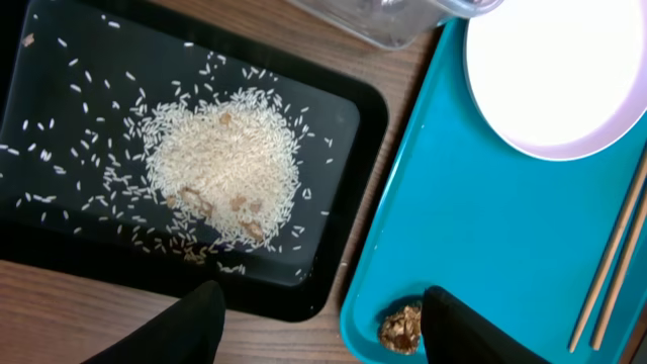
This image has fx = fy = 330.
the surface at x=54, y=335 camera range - 26.1 cm
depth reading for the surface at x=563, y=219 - 31.5 cm
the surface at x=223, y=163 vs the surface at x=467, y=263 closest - the surface at x=223, y=163
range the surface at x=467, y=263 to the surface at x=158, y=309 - 27.6 cm
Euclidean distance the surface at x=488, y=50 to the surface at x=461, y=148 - 8.3 cm
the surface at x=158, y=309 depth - 27.1 cm
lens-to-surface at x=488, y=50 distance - 27.1 cm
